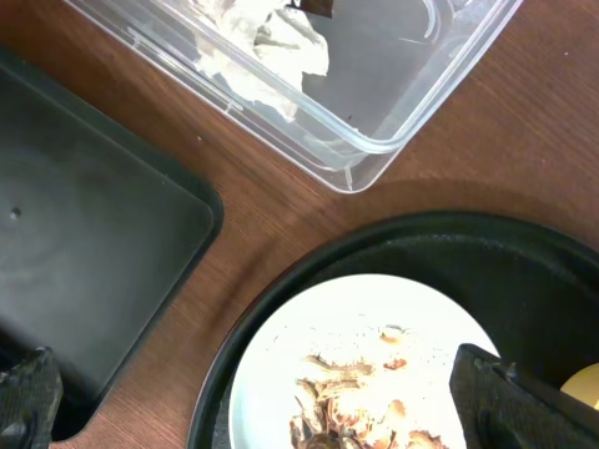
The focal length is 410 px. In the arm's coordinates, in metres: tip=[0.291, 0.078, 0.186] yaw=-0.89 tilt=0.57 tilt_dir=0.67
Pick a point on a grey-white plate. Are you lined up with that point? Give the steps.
Grey-white plate: at (360, 337)
Going straight down, the gripper lands at: (255, 304)
Gap right in the picture: about 0.073 m
Gap up in the picture: about -0.022 m
Picture right, in the arm's axes = (cos(yaw), sin(yaw)) = (cos(-0.89), sin(-0.89)) = (0.629, -0.777)
Picture up, in the arm's axes = (-sin(yaw), cos(yaw)) = (0.777, 0.629)
Move = gap right * picture right + gap up * picture up = 0.073 * (0.629, -0.777) + (-0.022) * (0.777, 0.629) = (0.029, -0.071) m
Target = tip + move = (0.291, 0.078) + (0.029, -0.071) = (0.320, 0.007) m
Length of the move = sqrt(0.029^2 + (-0.071)^2) = 0.077 m
Lined up (within 0.02 m)? 0.077 >= 0.02, so no
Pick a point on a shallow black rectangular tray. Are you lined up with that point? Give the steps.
Shallow black rectangular tray: at (8, 237)
Going straight down, the gripper lands at: (255, 304)
Gap right in the picture: about -0.179 m
Gap up in the picture: about 0.045 m
Picture right, in the arm's axes = (cos(yaw), sin(yaw)) = (cos(-0.89), sin(-0.89)) = (0.629, -0.777)
Picture up, in the arm's axes = (-sin(yaw), cos(yaw)) = (0.777, 0.629)
Move = gap right * picture right + gap up * picture up = -0.179 * (0.629, -0.777) + 0.045 * (0.777, 0.629) = (-0.078, 0.167) m
Target = tip + move = (0.291, 0.078) + (-0.078, 0.167) = (0.213, 0.245) m
Length of the move = sqrt((-0.078)^2 + 0.167^2) = 0.184 m
Lined up (within 0.02 m)? 0.184 >= 0.02, so no
